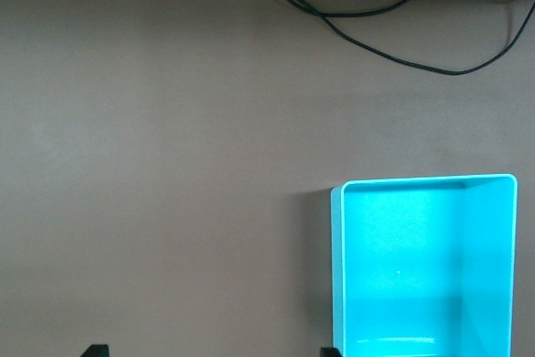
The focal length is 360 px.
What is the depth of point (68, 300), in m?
0.613
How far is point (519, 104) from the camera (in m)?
0.572
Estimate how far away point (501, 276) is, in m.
0.528
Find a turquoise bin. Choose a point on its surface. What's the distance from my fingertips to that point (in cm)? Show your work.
Where the fingertips would meet: pixel (217, 353), depth ≈ 16.4 cm
Turquoise bin: pixel (422, 247), depth ≈ 59.9 cm
Forward = object depth − fingertip depth = 59.9 − 16.4 = 43.5 cm
Right of the fingertips ≈ 31.6 cm
Down from the fingertips ≈ -1.9 cm
Total distance = √(forward² + right² + down²) = √(43.5² + 31.6² + (-1.9)²) = 53.8 cm
